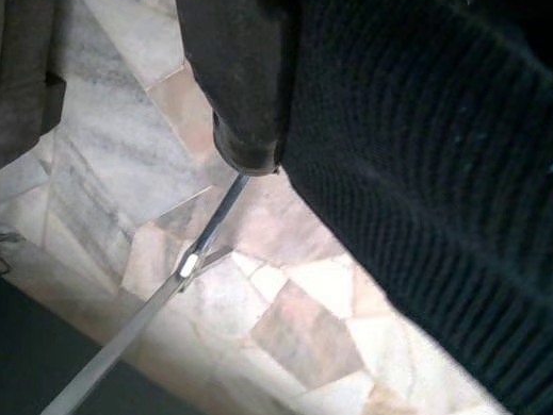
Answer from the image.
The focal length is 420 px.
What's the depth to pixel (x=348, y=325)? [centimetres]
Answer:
Approximately 94.9 cm.
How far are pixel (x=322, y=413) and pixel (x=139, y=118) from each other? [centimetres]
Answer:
Approximately 85.2 cm.
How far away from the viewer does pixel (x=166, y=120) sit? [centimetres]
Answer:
Approximately 84.4 cm.
